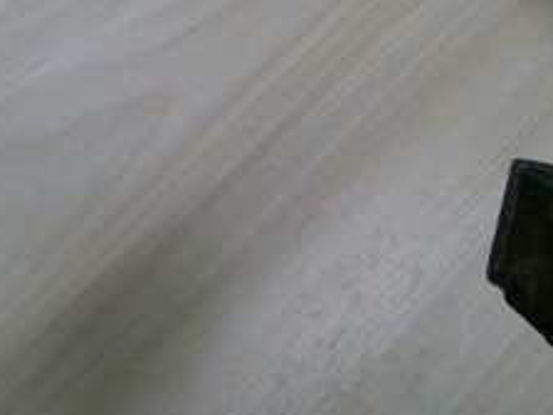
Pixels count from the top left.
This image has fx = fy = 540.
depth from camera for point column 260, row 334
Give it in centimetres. 16.1cm
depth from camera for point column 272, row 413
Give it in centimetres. 15.8cm
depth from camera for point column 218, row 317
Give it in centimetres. 15.8cm
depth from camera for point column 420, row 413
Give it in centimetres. 17.3cm
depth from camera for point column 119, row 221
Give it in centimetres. 15.3cm
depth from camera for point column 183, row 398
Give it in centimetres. 15.1cm
